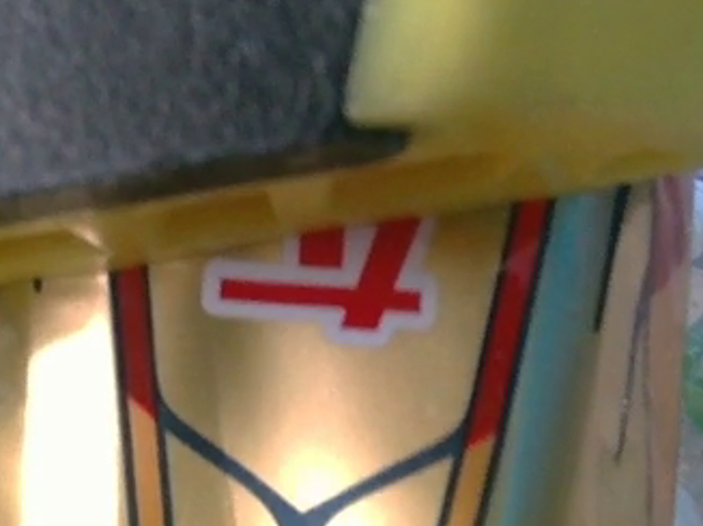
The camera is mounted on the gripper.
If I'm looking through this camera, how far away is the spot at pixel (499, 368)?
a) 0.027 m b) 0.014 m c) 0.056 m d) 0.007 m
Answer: c)
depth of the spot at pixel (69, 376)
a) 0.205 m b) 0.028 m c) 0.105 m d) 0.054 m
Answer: d)
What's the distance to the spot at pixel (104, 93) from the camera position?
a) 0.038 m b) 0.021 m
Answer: a)
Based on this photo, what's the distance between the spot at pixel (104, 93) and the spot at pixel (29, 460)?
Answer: 0.029 m
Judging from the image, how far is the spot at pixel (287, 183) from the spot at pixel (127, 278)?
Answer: 0.018 m
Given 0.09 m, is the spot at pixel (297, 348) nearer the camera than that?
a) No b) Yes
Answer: b)
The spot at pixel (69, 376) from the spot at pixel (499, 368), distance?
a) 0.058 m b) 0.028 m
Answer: b)
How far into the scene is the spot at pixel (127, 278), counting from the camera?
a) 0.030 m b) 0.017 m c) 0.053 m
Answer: c)
